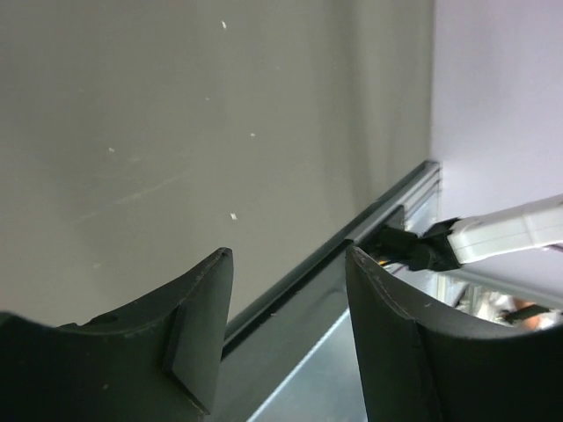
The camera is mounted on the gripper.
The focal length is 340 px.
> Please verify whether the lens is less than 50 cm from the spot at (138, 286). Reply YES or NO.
YES.
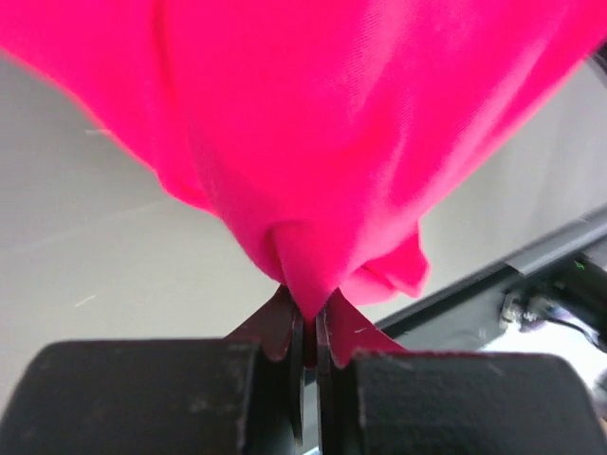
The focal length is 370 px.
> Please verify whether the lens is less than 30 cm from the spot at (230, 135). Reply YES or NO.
YES.
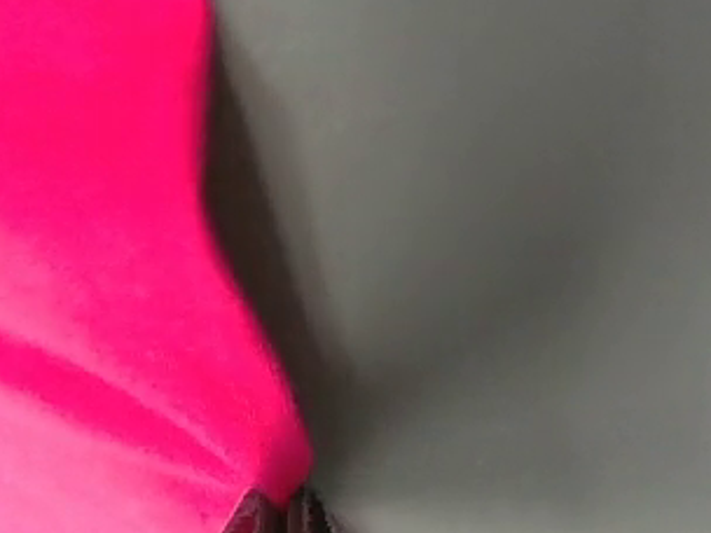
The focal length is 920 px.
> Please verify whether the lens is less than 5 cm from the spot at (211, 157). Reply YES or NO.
NO.
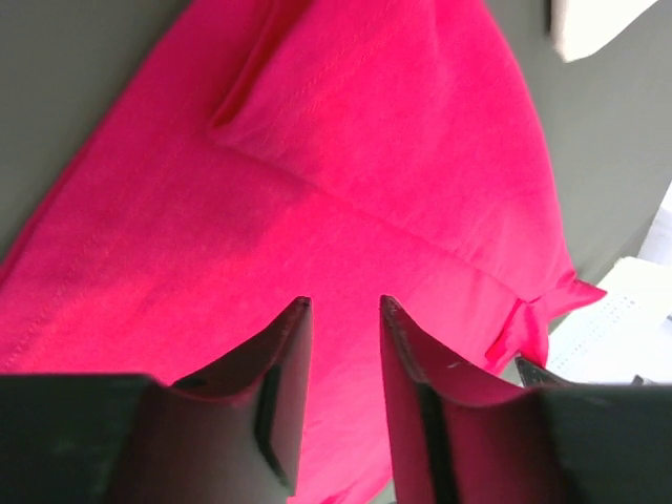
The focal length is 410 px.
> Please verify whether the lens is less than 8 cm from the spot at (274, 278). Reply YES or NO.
NO.
